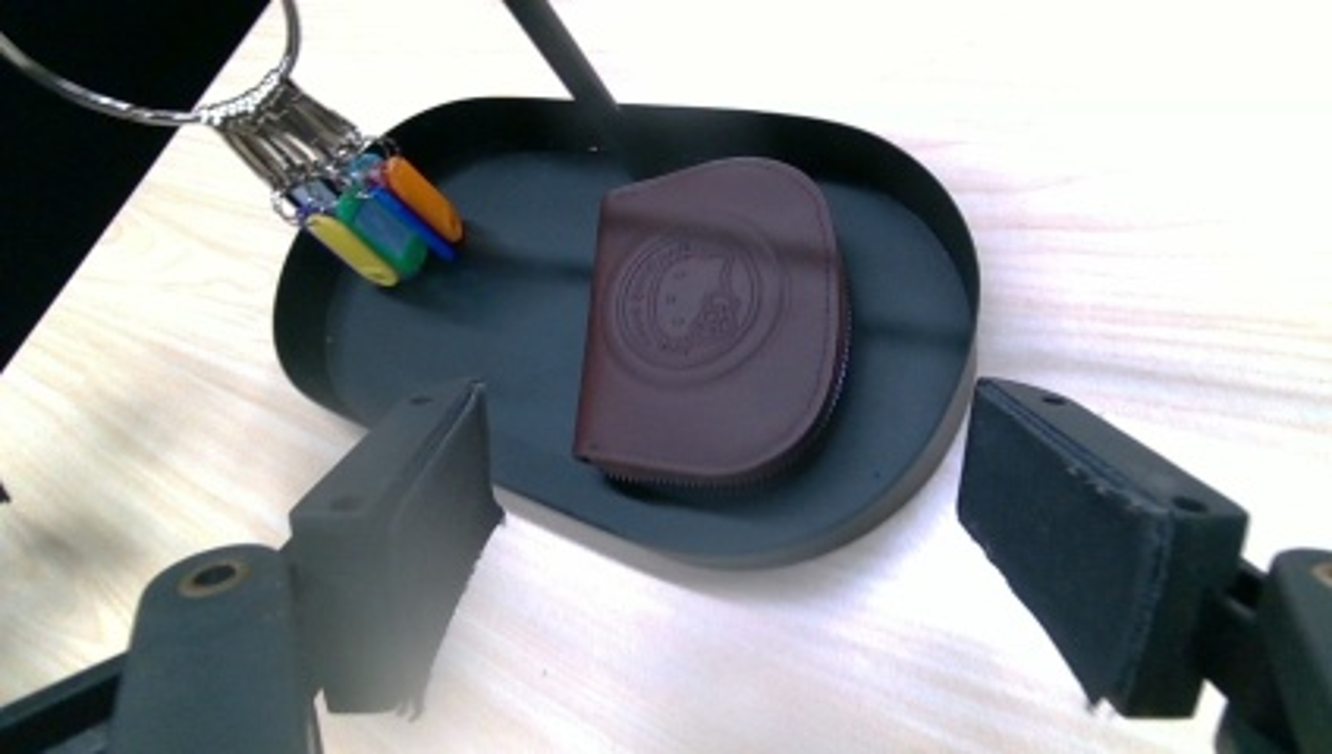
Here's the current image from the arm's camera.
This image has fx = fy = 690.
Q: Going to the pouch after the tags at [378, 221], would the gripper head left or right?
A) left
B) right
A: B) right
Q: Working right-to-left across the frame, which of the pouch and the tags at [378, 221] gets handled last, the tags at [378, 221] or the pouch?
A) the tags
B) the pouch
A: A) the tags
